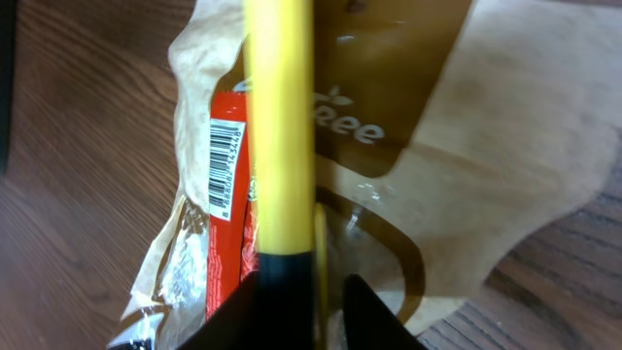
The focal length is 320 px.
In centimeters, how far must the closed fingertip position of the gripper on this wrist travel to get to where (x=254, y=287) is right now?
2.0

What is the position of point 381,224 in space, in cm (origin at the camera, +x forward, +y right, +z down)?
(9.6, 2.2, 1.5)

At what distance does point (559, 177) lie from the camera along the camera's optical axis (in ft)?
0.268

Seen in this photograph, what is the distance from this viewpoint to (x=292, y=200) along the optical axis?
0.254ft

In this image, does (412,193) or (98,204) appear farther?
(98,204)

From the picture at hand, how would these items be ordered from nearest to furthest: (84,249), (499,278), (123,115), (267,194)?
(267,194) → (499,278) → (123,115) → (84,249)

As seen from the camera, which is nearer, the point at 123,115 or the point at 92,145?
the point at 123,115

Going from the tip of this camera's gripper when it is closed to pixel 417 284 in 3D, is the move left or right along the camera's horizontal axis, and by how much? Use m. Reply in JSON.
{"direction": "right", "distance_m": 0.034}

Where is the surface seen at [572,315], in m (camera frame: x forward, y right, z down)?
(0.090, 0.076, 0.041)

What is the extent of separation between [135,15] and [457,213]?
7.37 inches

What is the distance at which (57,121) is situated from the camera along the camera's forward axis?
0.227m

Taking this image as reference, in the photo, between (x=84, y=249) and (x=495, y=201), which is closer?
(x=495, y=201)

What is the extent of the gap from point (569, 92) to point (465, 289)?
0.063 m

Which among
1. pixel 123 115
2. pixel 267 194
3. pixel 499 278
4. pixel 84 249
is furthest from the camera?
pixel 84 249

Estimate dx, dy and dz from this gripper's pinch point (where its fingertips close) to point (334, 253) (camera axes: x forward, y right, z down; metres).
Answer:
(0.002, 0.008, -0.011)

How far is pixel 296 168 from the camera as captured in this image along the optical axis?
0.077m

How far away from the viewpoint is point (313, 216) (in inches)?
3.20

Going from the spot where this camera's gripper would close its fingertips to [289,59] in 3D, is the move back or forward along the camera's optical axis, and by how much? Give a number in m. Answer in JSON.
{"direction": "back", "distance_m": 0.018}

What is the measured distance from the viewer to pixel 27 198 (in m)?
0.270

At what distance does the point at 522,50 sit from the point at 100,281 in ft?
0.897

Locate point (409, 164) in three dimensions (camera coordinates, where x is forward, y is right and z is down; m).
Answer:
(0.094, 0.030, -0.003)

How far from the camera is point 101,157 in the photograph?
0.669ft

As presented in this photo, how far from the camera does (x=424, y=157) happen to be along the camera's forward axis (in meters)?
0.093

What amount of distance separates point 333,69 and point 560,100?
6.3 centimetres

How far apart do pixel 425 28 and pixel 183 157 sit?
0.334 ft

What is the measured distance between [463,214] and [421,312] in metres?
0.036

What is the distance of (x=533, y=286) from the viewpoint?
0.094 meters
